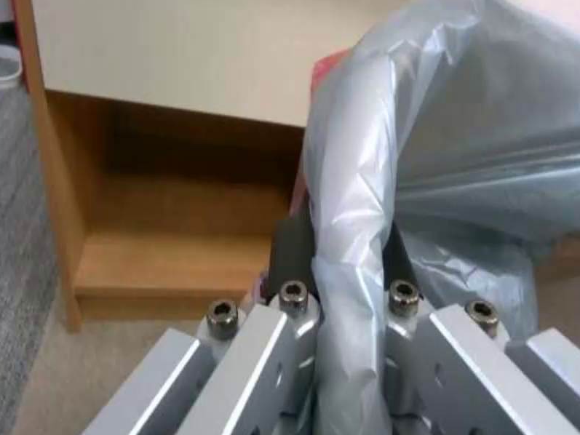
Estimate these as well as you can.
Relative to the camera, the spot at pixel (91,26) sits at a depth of 296 mm.
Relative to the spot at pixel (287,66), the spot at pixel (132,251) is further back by 152 mm.
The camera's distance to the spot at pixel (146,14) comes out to 300 mm.
